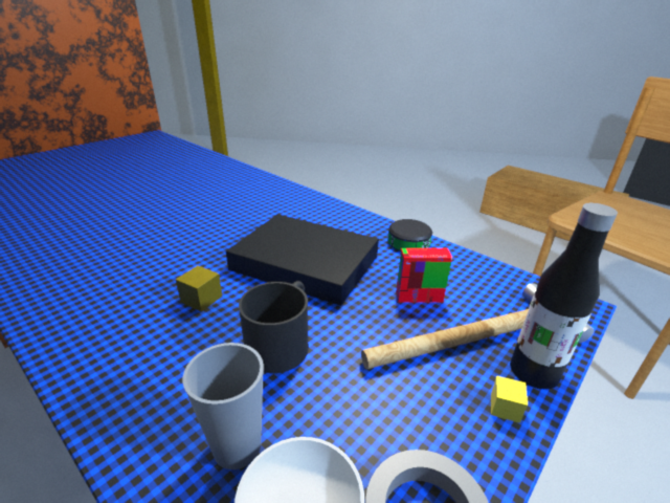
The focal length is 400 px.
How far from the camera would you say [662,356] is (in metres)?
1.385

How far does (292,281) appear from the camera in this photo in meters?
0.640

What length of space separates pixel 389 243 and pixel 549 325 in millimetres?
369

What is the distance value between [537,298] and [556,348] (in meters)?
0.062

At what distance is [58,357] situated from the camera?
0.517 m

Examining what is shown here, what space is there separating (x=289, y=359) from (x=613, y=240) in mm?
1092

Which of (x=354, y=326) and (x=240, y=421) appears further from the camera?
(x=354, y=326)

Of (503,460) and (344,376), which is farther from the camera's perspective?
(344,376)

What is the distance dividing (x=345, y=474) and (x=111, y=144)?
4.354 feet

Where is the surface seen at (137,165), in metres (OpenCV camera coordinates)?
(-0.571, -0.250, 1.145)

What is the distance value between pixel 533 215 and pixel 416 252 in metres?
1.833

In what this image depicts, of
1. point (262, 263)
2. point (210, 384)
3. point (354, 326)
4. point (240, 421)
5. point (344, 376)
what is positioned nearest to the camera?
point (240, 421)

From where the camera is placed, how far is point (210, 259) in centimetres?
72.6

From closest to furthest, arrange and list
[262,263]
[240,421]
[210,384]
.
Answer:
1. [240,421]
2. [210,384]
3. [262,263]

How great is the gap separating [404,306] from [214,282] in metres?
0.297

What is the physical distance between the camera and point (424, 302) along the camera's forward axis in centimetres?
63.1

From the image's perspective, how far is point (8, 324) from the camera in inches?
22.38

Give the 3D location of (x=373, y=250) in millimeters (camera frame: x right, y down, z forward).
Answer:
(68, -1, 709)

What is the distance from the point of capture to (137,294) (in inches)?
24.89

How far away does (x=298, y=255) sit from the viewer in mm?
668

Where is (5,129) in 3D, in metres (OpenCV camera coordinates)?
(-0.953, -0.353, 1.145)

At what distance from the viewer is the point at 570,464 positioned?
3.429 ft

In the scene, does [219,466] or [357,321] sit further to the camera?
[357,321]
